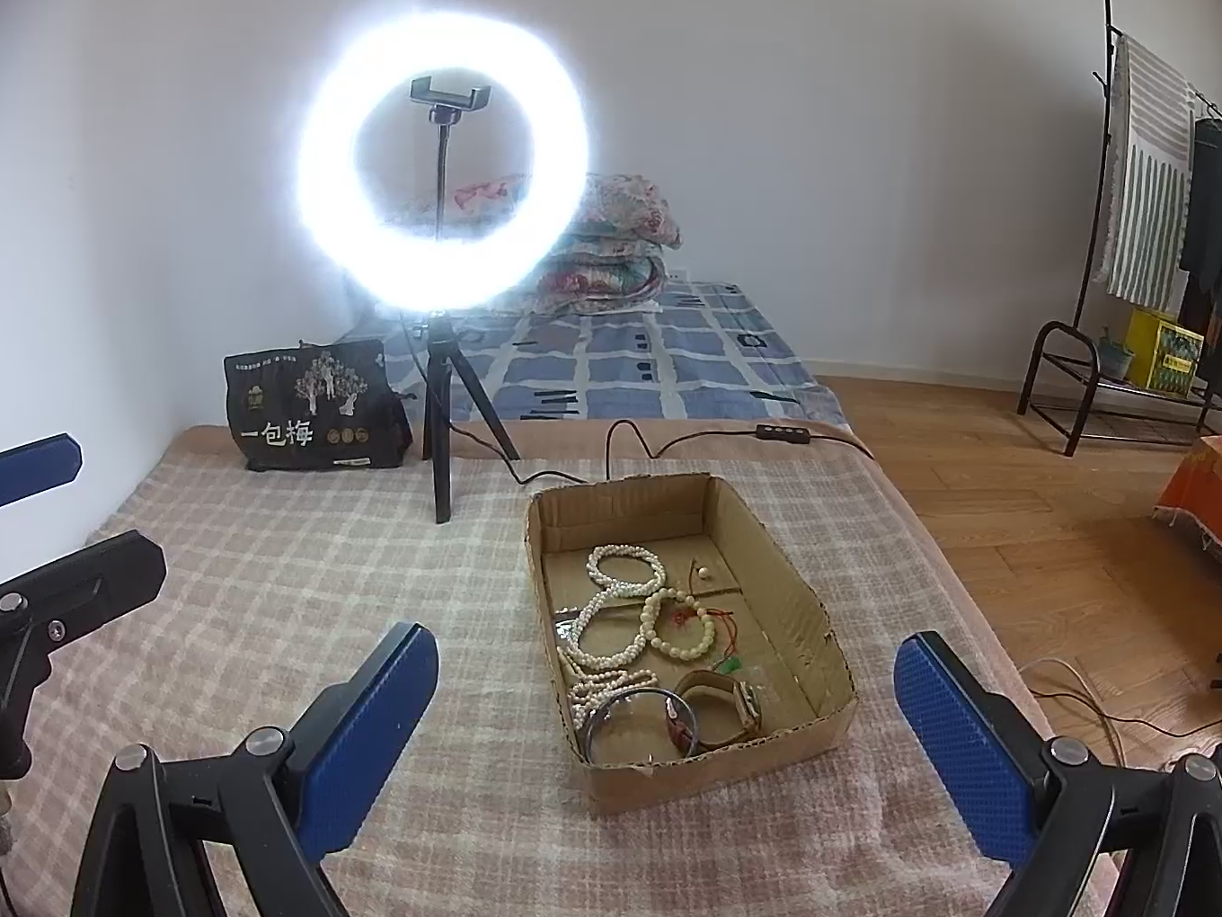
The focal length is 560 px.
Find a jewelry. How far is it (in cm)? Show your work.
Position in the image: (664, 593)
Opposite edges: (644, 605), (712, 644)
Apparent size = sqrt((712 - 644)^2 + (644 - 605)^2) = 78 px
Real size: about 5.8 cm
Depth = focal length * real size / apparent size = 560 * 5.8 / 78 = 41.6 cm
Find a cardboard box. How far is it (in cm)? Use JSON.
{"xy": [679, 516], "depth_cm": 49.6}
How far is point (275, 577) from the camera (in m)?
0.413
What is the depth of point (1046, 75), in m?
1.270
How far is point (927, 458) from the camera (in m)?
1.392
